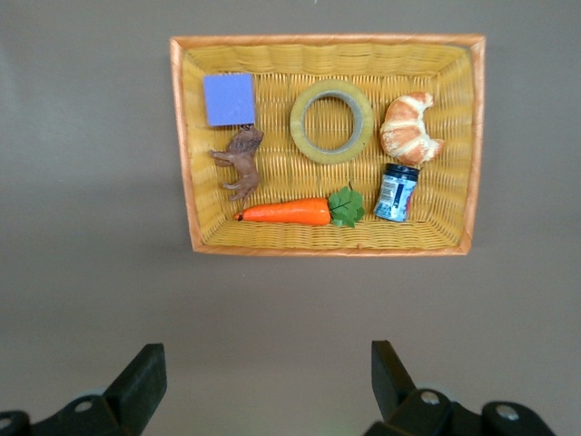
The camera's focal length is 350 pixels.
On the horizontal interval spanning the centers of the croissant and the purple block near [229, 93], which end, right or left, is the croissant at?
right
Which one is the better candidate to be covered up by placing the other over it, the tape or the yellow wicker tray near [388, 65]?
the tape
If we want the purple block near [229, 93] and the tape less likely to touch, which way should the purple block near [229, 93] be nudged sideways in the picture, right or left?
left
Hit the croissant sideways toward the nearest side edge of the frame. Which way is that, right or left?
right
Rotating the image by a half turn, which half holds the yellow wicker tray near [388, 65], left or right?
left
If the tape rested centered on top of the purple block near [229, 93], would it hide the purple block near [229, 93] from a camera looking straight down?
yes
